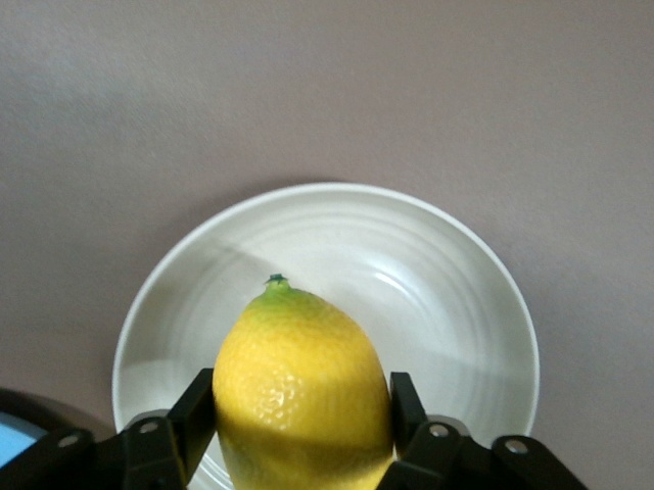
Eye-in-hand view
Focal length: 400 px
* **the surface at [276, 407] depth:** 4.6 inches
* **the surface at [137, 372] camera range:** 7.0 inches
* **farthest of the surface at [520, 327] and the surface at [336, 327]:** The surface at [520, 327]
